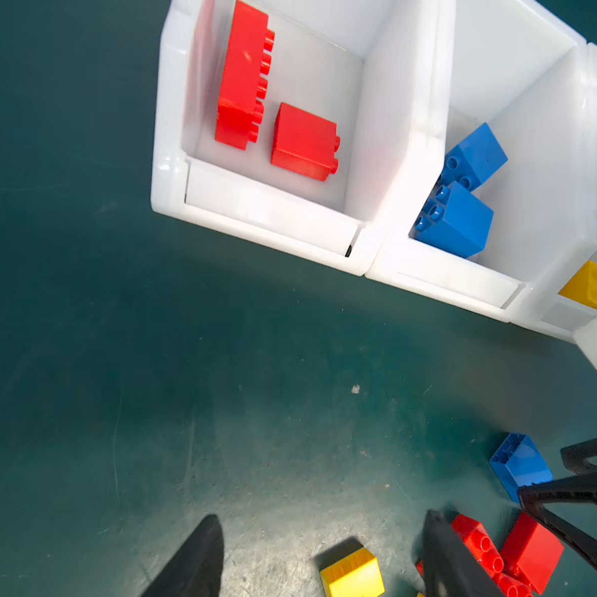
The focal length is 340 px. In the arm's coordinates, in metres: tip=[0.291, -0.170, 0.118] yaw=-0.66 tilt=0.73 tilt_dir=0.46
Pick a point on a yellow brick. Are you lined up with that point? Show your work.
Yellow brick: pixel (352, 577)
Going straight down, the gripper lands at: (256, 440)
Gap right in the image ~ 0.054 m
Gap up in the image ~ -0.071 m
Image right, in the arm's axes = (cos(yaw), sin(yaw)) = (cos(-0.66), sin(-0.66)) = (0.790, -0.613)
Image up, in the arm's axes = (-sin(yaw), cos(yaw)) = (0.613, 0.790)
Move = gap right * image right + gap up * image up = 0.054 * (0.790, -0.613) + (-0.071) * (0.613, 0.790) = (-0.001, -0.089) m
Goal = tip + move = (0.291, -0.170) + (-0.001, -0.089) = (0.290, -0.259) m
Distance to move = sqrt((-0.001)**2 + (-0.089)**2) = 0.089 m
Lined up (within 0.02 m)? 0.089 >= 0.02, so no
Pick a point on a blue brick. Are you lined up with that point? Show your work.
Blue brick: pixel (520, 468)
Going straight down, the gripper lands at: (256, 440)
Gap right in the image ~ 0.185 m
Gap up in the image ~ -0.028 m
Image right, in the arm's axes = (cos(yaw), sin(yaw)) = (cos(-0.66), sin(-0.66)) = (0.790, -0.613)
Image up, in the arm's axes = (-sin(yaw), cos(yaw)) = (0.613, 0.790)
Move = gap right * image right + gap up * image up = 0.185 * (0.790, -0.613) + (-0.028) * (0.613, 0.790) = (0.129, -0.136) m
Goal = tip + move = (0.291, -0.170) + (0.129, -0.136) = (0.420, -0.306) m
Distance to move = sqrt(0.129**2 + (-0.136)**2) = 0.187 m
Lined up (within 0.02 m)? 0.187 >= 0.02, so no
